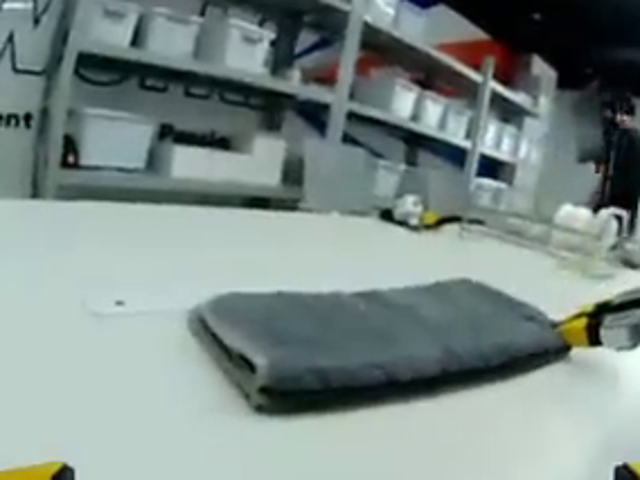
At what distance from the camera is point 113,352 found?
30.6cm

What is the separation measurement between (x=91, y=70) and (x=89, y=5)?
543 mm

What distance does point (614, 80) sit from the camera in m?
4.882

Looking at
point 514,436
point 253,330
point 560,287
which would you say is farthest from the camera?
point 560,287

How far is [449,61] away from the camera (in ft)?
10.665

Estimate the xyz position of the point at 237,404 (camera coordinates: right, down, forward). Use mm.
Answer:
(-50, 98, 272)

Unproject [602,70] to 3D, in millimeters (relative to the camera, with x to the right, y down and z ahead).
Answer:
(3412, -2113, 4846)

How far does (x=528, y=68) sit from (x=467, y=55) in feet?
2.834

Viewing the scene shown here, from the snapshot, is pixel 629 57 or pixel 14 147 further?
pixel 629 57

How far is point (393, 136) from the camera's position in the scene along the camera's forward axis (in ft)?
12.877

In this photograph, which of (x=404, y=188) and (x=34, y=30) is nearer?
(x=34, y=30)

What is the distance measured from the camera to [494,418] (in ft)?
0.979

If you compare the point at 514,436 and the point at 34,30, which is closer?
the point at 514,436

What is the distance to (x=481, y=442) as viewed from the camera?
0.863 ft

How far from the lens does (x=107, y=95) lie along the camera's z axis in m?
2.376

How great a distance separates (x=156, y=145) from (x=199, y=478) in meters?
2.527

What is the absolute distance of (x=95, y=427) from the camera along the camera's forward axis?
0.217m

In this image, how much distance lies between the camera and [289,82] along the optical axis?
272.7cm

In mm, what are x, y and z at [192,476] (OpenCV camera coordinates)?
(-60, 109, 197)

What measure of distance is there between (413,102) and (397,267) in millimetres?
2664

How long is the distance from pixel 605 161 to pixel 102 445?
239.8 centimetres

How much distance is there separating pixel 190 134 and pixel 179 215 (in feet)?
6.542

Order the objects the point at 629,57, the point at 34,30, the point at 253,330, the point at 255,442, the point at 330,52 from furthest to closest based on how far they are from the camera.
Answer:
the point at 629,57
the point at 330,52
the point at 34,30
the point at 253,330
the point at 255,442
